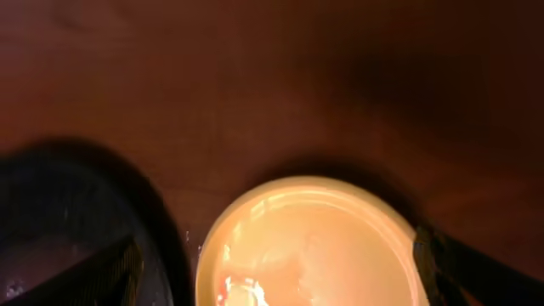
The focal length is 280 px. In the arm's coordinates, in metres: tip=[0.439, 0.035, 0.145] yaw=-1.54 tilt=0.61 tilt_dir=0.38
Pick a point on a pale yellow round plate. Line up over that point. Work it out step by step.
Pale yellow round plate: pixel (308, 243)
Going straight down, the gripper lands at: (308, 217)
Error right in the image ~ 0.000 m
Error up in the image ~ -0.022 m
Image right, in the arm's axes = (cos(yaw), sin(yaw)) = (cos(-1.54), sin(-1.54)) = (0.031, -1.000)
Image up, in the arm's axes = (-sin(yaw), cos(yaw)) = (1.000, 0.031)
Move = error right * image right + error up * image up = 0.000 * (0.031, -1.000) + (-0.022) * (1.000, 0.031) = (-0.022, -0.001) m
Goal = tip + move = (0.439, 0.035) + (-0.022, -0.001) = (0.417, 0.034) m
Distance to move = sqrt((-0.022)**2 + (-0.001)**2) = 0.022 m
Already lined up (within 0.02 m)? 0.022 >= 0.02, so no
